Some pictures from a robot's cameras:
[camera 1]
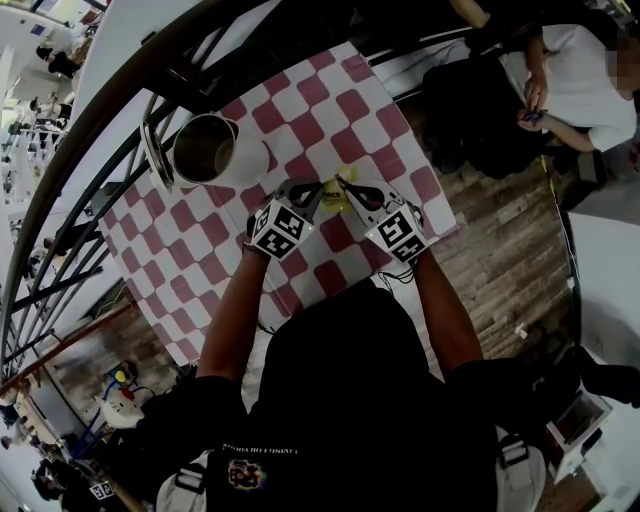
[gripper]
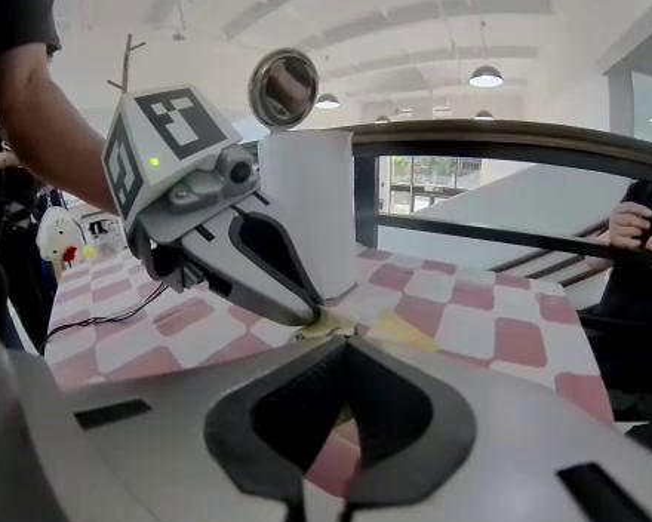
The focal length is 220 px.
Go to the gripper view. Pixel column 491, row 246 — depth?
About 1.62 meters
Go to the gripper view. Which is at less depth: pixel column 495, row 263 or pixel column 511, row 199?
Pixel column 511, row 199
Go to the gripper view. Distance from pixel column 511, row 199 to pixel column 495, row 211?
About 0.17 meters
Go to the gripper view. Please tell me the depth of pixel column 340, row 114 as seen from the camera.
About 5.15 meters
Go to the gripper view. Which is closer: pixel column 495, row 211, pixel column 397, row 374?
Pixel column 397, row 374
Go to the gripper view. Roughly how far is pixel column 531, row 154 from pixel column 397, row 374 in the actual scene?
About 0.48 meters
